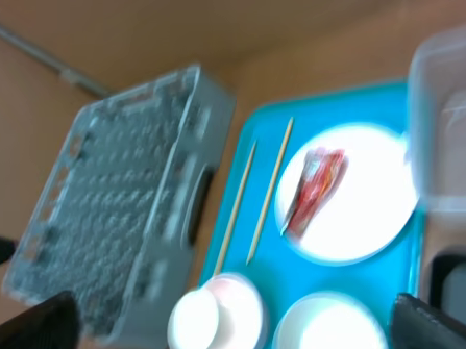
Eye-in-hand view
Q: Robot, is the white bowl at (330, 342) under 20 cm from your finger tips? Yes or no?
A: No.
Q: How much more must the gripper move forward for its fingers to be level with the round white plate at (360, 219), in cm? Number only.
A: 29.3
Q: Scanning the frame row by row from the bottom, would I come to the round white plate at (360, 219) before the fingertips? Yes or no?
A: No.
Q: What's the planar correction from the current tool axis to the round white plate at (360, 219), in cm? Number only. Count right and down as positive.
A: 15.5, 14.0
